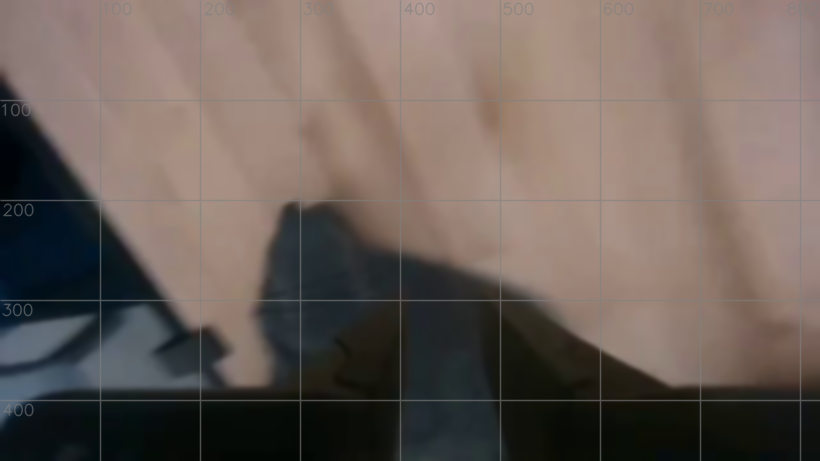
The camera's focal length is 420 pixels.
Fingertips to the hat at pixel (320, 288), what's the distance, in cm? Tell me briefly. About 11.7 cm.
